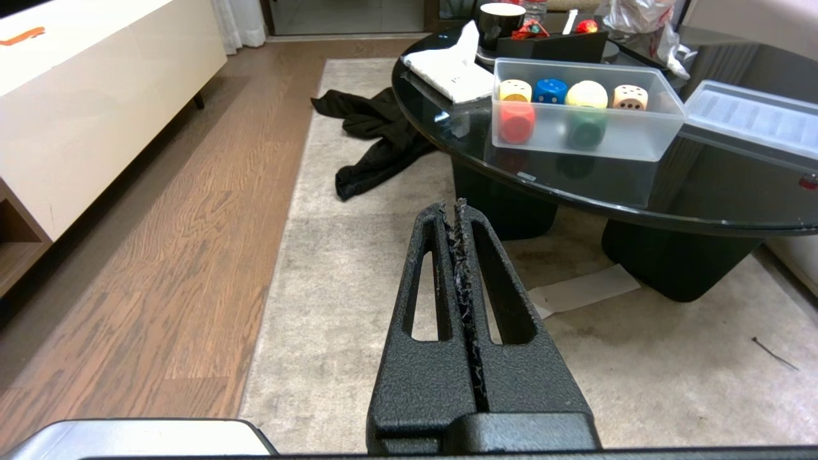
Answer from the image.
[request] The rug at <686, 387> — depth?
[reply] ~773 millimetres
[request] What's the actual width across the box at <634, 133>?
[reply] ~247 millimetres
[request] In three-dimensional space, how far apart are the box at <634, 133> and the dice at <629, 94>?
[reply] ~113 millimetres
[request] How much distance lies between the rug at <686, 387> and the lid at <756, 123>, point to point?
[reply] ~477 millimetres
